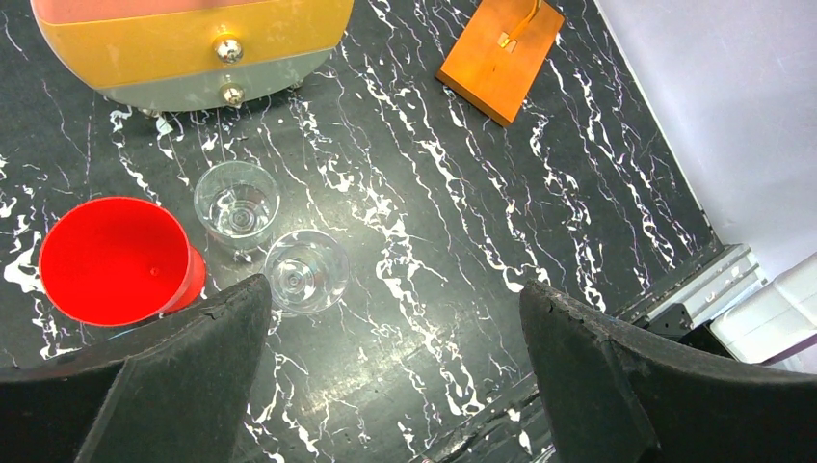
- To line up with the round cream-and-orange drawer box seen at (171, 55), should the gripper sidestep left or right?
- Left
- Which way must the red cup move to be centred horizontally in the photo, right or left?
- Right
- In this photo, would you say the round cream-and-orange drawer box seen at (171, 55) is down or up from the red cup?
- Up
